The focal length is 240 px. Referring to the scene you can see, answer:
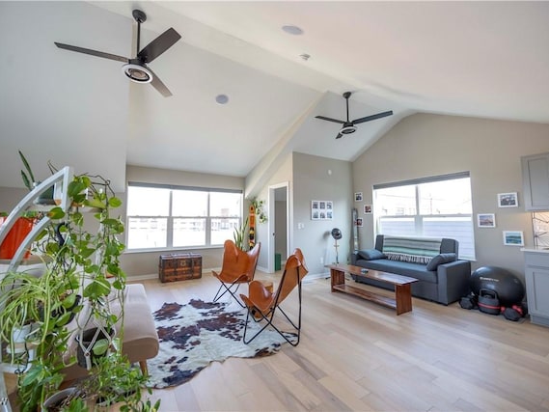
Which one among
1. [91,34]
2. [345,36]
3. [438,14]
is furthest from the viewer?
[91,34]

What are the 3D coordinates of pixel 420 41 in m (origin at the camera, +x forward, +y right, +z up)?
(1.90, 1.10, 1.25)

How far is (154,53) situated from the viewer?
7.71ft

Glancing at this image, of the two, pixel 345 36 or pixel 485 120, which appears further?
pixel 485 120

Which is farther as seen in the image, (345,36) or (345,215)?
(345,215)

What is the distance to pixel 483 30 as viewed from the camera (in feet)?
5.26

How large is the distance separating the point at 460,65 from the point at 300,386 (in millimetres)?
2991

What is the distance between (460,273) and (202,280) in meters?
4.79

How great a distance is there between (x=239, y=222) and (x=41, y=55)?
4.84m

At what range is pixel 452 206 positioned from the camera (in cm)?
474

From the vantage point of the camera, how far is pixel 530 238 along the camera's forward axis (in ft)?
12.4

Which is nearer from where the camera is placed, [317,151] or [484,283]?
[484,283]

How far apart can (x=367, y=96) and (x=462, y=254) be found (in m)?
3.34

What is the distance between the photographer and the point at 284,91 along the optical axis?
4185 mm

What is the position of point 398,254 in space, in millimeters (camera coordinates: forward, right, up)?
(4881, 2419, -952)

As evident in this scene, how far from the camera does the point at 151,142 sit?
463 centimetres

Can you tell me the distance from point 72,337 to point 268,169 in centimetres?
492

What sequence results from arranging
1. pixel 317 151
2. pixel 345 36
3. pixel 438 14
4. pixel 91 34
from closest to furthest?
pixel 438 14 < pixel 345 36 < pixel 91 34 < pixel 317 151

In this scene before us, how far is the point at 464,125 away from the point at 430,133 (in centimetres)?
55

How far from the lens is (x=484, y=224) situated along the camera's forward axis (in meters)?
4.25

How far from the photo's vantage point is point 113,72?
121 inches

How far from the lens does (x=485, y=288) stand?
3588 millimetres

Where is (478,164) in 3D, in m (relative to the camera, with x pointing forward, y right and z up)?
(4.34, 3.50, 0.72)
